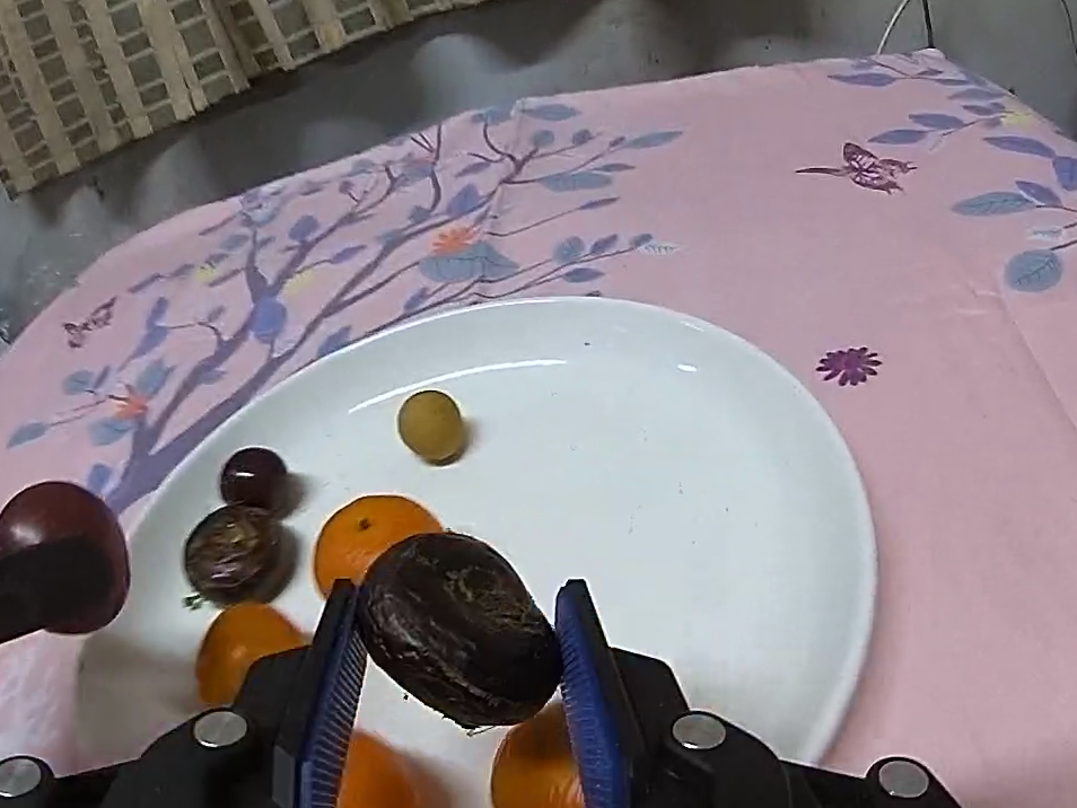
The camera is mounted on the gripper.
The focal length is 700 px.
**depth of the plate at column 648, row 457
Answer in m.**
Measured from the camera, the plate at column 648, row 457 is 0.238 m away.

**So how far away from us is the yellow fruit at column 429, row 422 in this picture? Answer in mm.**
From the viewpoint of this photo, the yellow fruit at column 429, row 422 is 265 mm away.

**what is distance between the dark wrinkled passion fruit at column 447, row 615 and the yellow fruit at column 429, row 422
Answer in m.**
The distance from the dark wrinkled passion fruit at column 447, row 615 to the yellow fruit at column 429, row 422 is 0.161 m.

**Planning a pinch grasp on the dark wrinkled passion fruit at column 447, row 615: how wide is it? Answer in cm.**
The dark wrinkled passion fruit at column 447, row 615 is approximately 3.7 cm in width.

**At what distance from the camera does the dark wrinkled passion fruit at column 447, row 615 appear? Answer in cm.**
The dark wrinkled passion fruit at column 447, row 615 is at a depth of 10.7 cm.

